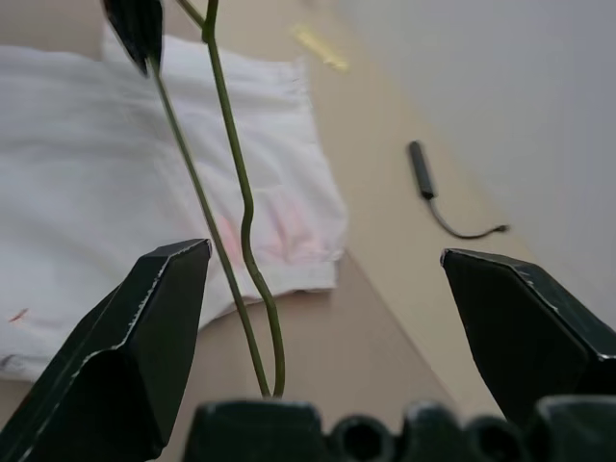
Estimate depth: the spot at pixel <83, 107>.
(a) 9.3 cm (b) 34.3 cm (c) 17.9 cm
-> (b)
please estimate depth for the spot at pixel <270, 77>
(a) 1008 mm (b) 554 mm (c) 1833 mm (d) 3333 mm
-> (b)
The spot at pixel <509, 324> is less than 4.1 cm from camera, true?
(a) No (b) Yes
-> (a)
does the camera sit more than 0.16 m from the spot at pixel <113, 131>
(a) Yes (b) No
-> (a)
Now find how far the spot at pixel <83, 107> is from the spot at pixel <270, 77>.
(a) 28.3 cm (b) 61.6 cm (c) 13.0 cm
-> (a)
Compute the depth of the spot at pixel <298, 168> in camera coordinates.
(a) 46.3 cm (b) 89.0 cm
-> (a)
